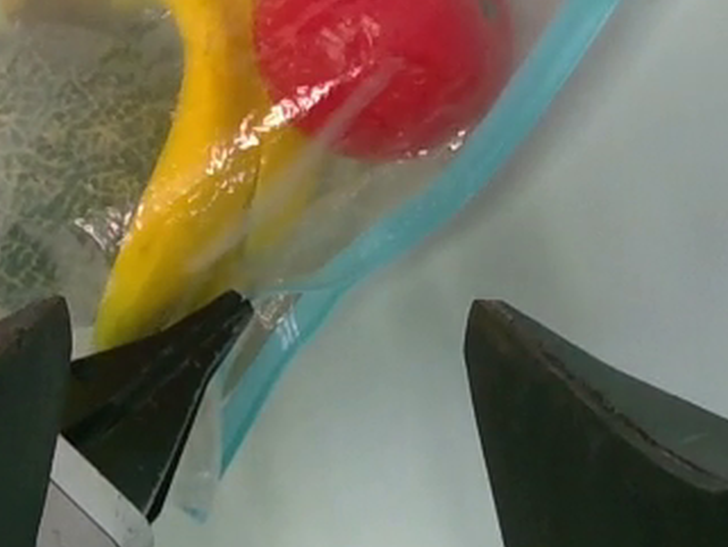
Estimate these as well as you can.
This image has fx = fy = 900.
Which side edge of the image is the netted melon close to, left or right? left
Would a rule saying the gripper must be to the left of the netted melon, in the camera's view, be satisfied? no
